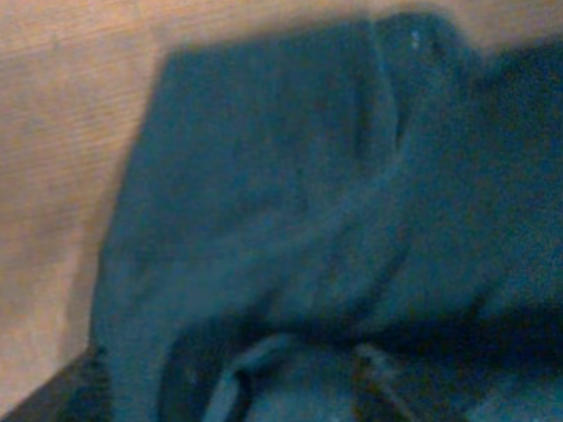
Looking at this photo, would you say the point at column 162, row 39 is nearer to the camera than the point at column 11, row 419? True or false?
False
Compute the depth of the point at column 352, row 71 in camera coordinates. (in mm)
211 millimeters
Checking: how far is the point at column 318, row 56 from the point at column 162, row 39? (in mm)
73 millimeters
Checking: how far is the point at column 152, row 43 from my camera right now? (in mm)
204 millimeters
